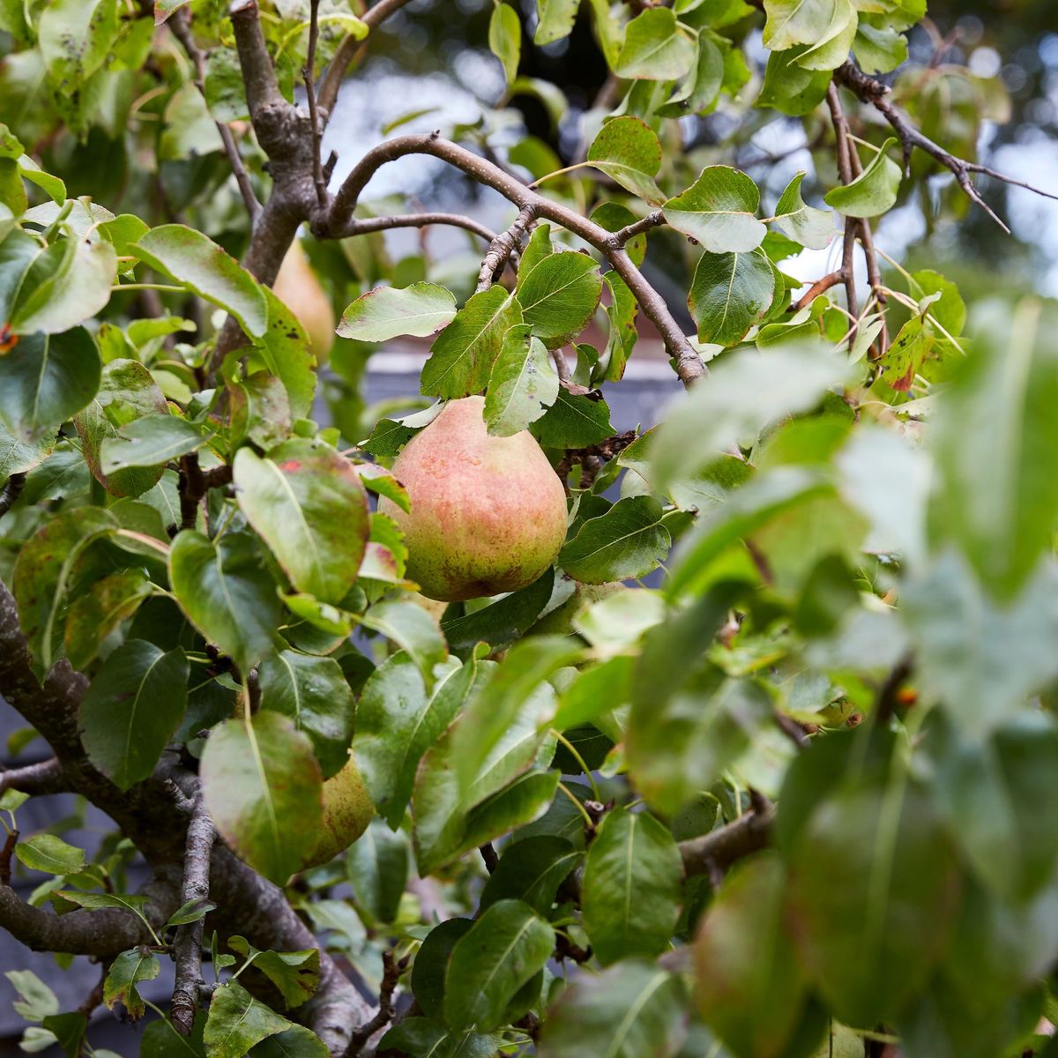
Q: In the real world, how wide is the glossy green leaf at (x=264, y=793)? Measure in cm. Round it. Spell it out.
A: four centimetres
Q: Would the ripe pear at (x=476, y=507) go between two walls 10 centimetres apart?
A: yes
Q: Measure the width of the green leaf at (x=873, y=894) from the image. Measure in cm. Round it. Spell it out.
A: five centimetres
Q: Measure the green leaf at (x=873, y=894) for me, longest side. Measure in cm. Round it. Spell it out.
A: seven centimetres
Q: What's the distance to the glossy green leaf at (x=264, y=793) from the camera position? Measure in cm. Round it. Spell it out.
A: sixty centimetres
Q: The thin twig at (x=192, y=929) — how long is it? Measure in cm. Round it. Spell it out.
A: eleven centimetres
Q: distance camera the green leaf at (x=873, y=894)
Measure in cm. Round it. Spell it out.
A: forty-eight centimetres
